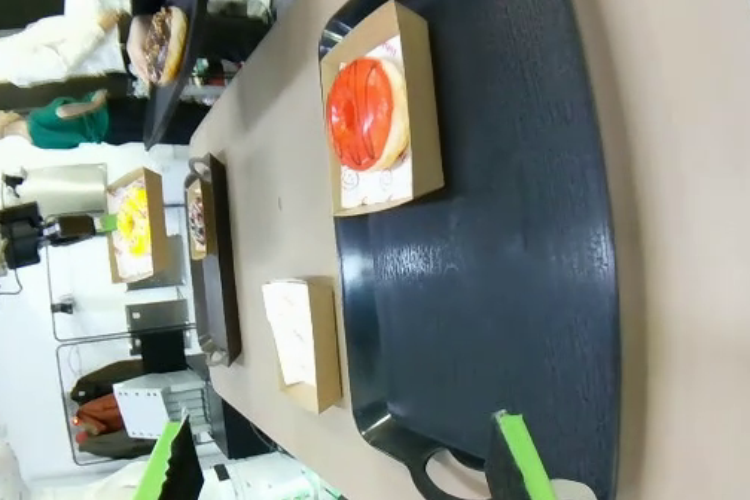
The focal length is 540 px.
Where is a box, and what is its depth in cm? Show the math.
Pixel: (301, 305)
Edges: (297, 280), (308, 409)
Size in the image = √((308 − 297)² + (409 − 280)²) = 129 px
Physical size ≈ 15.0 cm
Depth = focal length × physical size ÷ size in the image = 540 × 15.0 ÷ 129 = 62.8 cm
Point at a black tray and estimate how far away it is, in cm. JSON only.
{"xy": [482, 305], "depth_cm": 34.7}
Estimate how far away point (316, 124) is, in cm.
56.8
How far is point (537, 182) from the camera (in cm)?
29.1
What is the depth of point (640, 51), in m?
0.22
